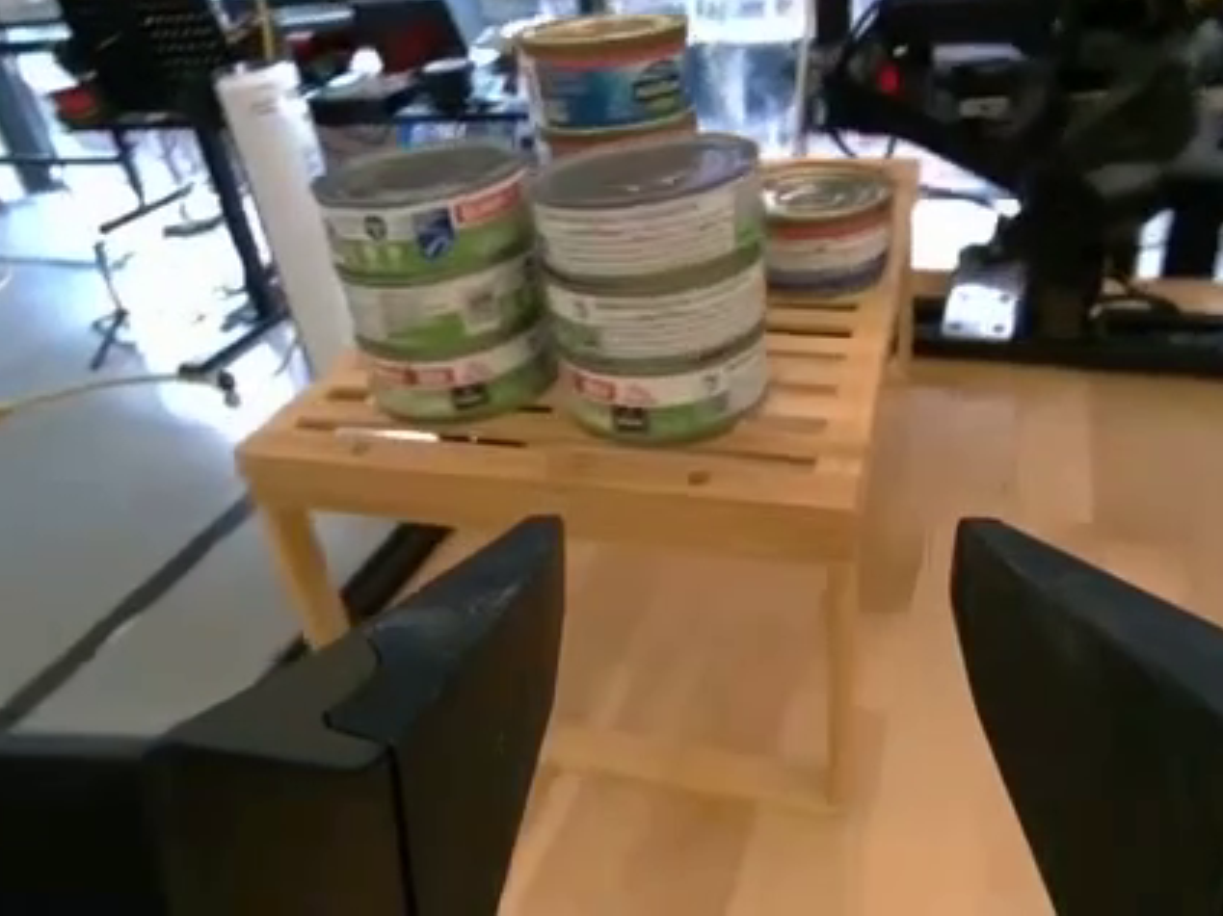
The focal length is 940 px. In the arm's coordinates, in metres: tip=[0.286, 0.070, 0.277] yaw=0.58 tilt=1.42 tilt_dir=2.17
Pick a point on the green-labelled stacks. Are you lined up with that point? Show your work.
Green-labelled stacks: pixel (420, 281)
Where the gripper would land, going straight down: below the picture
Error right in the picture ≈ -0.107 m
Error up in the picture ≈ 0.246 m
Picture right, in the arm's axes = (cos(yaw), sin(yaw)) = (cos(0.58), sin(0.58)) = (0.836, 0.548)
Picture up, in the arm's axes = (-sin(yaw), cos(yaw)) = (-0.548, 0.836)
Move = error right × picture right + error up × picture up = -0.107 × (0.836, 0.548) + 0.246 × (-0.548, 0.836) = (-0.224, 0.147) m
Goal = tip + move = (0.286, 0.070) + (-0.224, 0.147) = (0.062, 0.217) m
Distance to move = √((-0.224)² + 0.147²) = 0.268 m
Lined up (within 0.02 m)? 0.268 ≥ 0.02, so no
